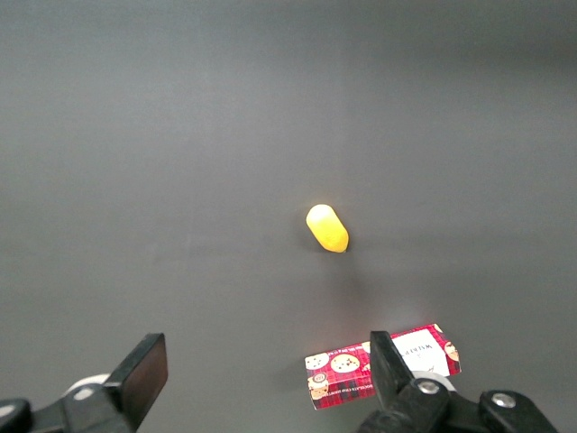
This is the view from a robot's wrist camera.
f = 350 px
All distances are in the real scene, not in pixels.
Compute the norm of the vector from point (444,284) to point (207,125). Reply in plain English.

The distance of point (444,284) from point (207,125) is about 18.7 inches.

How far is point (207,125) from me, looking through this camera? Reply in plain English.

Point (207,125) appears at a camera distance of 21.6 inches.

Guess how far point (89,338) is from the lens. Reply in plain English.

From the lens, point (89,338) is about 23.9 inches away.

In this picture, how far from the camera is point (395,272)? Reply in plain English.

In this image, the depth of point (395,272) is roughly 23.5 inches.

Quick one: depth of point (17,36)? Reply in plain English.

Point (17,36) appears at a camera distance of 20.6 inches.

